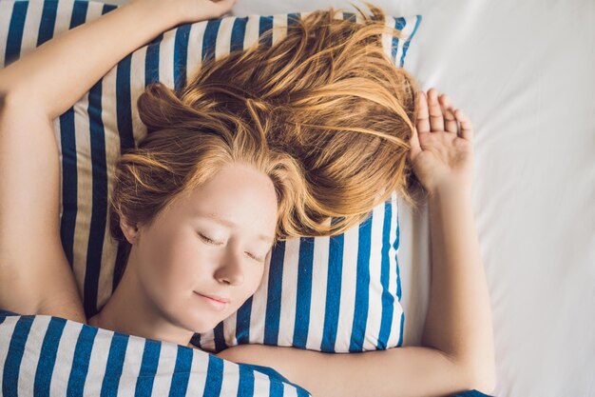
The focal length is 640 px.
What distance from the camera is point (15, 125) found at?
3.71 feet

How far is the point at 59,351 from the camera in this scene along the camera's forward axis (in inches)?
38.9

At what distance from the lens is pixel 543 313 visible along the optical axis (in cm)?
122

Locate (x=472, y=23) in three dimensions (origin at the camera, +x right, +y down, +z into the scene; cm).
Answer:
(37, -37, 136)

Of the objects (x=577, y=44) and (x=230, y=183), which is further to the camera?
(x=577, y=44)

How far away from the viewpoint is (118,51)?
125 centimetres

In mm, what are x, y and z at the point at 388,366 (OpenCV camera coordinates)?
(165, 305, 1161)

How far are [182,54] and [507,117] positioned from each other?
0.67 m

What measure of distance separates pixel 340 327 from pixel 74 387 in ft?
1.55

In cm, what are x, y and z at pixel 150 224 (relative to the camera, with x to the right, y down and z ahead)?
(-25, 4, 110)

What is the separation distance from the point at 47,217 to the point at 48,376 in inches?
12.0

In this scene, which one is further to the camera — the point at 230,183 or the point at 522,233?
the point at 522,233

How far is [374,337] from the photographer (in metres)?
1.19

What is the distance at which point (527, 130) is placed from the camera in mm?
1295

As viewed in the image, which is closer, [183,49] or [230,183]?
[230,183]

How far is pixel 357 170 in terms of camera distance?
1203mm

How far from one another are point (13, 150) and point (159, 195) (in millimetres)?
270

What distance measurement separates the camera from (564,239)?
124 cm

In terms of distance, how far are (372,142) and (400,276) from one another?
0.91ft

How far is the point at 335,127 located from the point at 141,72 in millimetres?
400

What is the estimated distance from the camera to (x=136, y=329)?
114 cm
